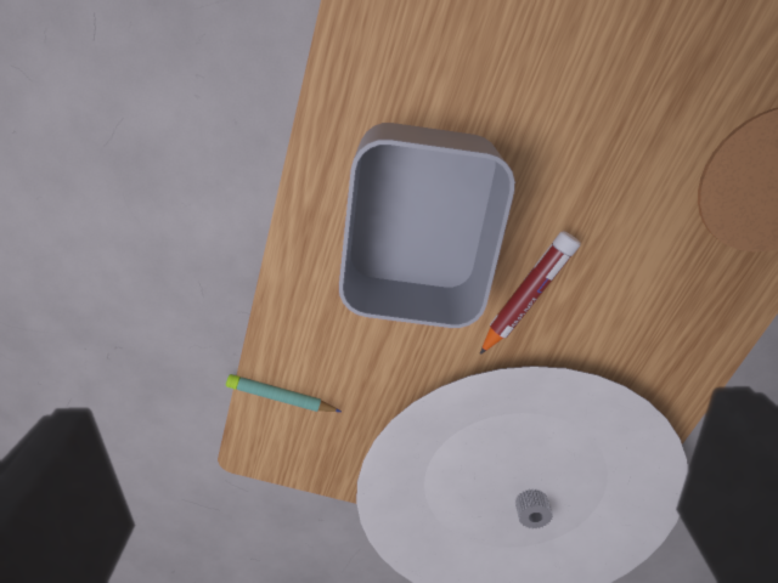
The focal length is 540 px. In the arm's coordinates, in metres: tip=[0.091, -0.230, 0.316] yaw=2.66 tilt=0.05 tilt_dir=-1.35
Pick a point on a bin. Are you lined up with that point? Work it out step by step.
Bin: pixel (423, 225)
Spot straight below the gripper: (404, 144)
Gap right in the image ≈ 0.011 m
Gap up in the image ≈ -0.064 m
Image right, in the arm's axes = (cos(yaw), sin(yaw)) = (cos(2.66), sin(2.66)) = (-0.886, 0.463)
Image up, in the arm's axes = (-sin(yaw), cos(yaw)) = (-0.463, -0.886)
Move = gap right × image right + gap up × image up = 0.011 × (-0.886, 0.463) + (-0.064) × (-0.463, -0.886) = (0.020, 0.062) m
New position = tip + move = (0.091, -0.230) + (0.020, 0.062) = (0.111, -0.168) m
Length of the move = √(0.020² + 0.062²) = 0.065 m
Lined up (within 0.02 m)? 0.065 ≥ 0.02, so no
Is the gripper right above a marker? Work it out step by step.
Marker: pixel (531, 288)
Spot straight below the gripper: (404, 144)
Gap right in the image ≈ 0.084 m
Gap up in the image ≈ -0.107 m
Image right, in the arm's axes = (cos(yaw), sin(yaw)) = (cos(2.66), sin(2.66)) = (-0.886, 0.463)
Image up, in the arm's axes = (-sin(yaw), cos(yaw)) = (-0.463, -0.886)
Move = gap right × image right + gap up × image up = 0.084 × (-0.886, 0.463) + (-0.107) × (-0.463, -0.886) = (-0.025, 0.134) m
New position = tip + move = (0.091, -0.230) + (-0.025, 0.134) = (0.066, -0.096) m
Length of the move = √((-0.025)² + 0.134²) = 0.136 m
Lined up (within 0.02 m)? 0.136 ≥ 0.02, so no
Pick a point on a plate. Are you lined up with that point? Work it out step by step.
Plate: pixel (509, 448)
Spot straight below the gripper: (404, 144)
Gap right in the image ≈ 0.081 m
Gap up in the image ≈ -0.260 m
Image right, in the arm's axes = (cos(yaw), sin(yaw)) = (cos(2.66), sin(2.66)) = (-0.886, 0.463)
Image up, in the arm's axes = (-sin(yaw), cos(yaw)) = (-0.463, -0.886)
Move = gap right × image right + gap up × image up = 0.081 × (-0.886, 0.463) + (-0.260) × (-0.463, -0.886) = (0.049, 0.268) m
New position = tip + move = (0.091, -0.230) + (0.049, 0.268) = (0.140, 0.038) m
Length of the move = √(0.049² + 0.268²) = 0.272 m
Lined up (within 0.02 m)? 0.272 ≥ 0.02, so no
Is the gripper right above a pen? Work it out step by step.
Pen: pixel (278, 394)
Spot straight below the gripper: (404, 144)
Gap right in the image ≈ -0.102 m
Gap up in the image ≈ -0.197 m
Image right, in the arm's axes = (cos(yaw), sin(yaw)) = (cos(2.66), sin(2.66)) = (-0.886, 0.463)
Image up, in the arm's axes = (-sin(yaw), cos(yaw)) = (-0.463, -0.886)
Move = gap right × image right + gap up × image up = -0.102 × (-0.886, 0.463) + (-0.197) × (-0.463, -0.886) = (0.182, 0.127) m
New position = tip + move = (0.091, -0.230) + (0.182, 0.127) = (0.273, -0.103) m
Length of the move = √(0.182² + 0.127²) = 0.222 m
Lined up (within 0.02 m)? 0.222 ≥ 0.02, so no
